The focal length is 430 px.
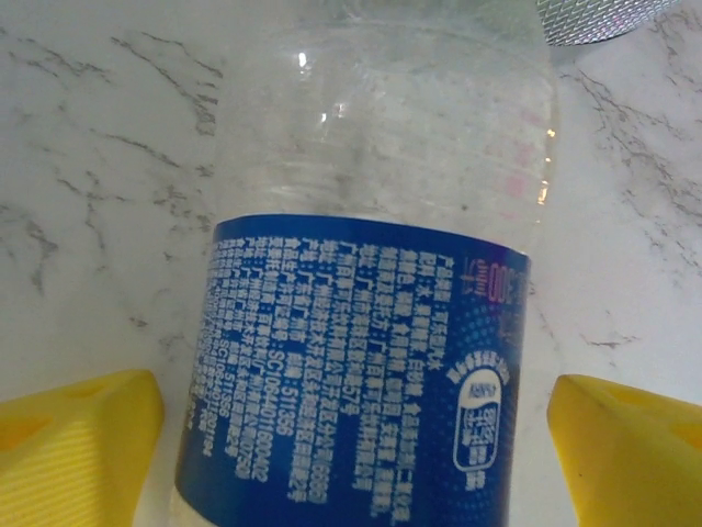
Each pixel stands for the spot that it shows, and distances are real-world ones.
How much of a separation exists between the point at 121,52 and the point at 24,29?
0.062 feet

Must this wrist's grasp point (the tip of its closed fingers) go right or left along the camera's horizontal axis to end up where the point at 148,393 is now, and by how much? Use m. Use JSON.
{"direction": "left", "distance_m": 0.044}

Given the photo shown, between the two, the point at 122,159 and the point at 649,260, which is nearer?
the point at 122,159

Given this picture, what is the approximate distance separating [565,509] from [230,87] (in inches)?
6.05

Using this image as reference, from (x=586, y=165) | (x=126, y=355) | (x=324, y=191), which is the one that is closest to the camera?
(x=126, y=355)

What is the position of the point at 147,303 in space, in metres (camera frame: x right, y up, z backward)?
(-0.045, -0.009, -0.096)

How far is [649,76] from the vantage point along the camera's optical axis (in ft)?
0.54

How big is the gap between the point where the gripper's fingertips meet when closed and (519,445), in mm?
62

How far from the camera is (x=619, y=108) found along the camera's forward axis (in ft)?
0.52

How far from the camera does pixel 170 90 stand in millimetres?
103

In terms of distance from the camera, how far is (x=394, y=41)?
12.5cm

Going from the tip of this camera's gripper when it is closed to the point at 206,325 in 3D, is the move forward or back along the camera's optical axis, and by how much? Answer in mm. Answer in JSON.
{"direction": "back", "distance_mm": 29}

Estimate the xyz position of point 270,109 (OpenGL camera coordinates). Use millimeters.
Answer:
(-21, 40, -111)

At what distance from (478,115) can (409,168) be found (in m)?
0.03

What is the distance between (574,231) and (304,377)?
4.82 inches

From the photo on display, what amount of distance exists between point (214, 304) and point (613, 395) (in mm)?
74

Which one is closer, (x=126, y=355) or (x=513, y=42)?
(x=126, y=355)

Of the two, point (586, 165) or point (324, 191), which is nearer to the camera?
point (324, 191)

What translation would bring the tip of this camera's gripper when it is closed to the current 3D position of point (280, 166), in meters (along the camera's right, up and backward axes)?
(-0.019, 0.054, -0.015)

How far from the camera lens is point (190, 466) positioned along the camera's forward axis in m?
0.06

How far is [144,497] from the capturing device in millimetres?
92

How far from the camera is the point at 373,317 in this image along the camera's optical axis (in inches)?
2.11

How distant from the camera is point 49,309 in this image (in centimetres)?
9.0

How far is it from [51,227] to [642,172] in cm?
18.7

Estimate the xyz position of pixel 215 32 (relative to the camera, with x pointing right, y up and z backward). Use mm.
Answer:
(-34, 58, -109)

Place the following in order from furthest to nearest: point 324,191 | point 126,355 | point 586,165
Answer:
point 586,165 > point 324,191 > point 126,355

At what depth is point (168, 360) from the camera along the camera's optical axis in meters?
0.10
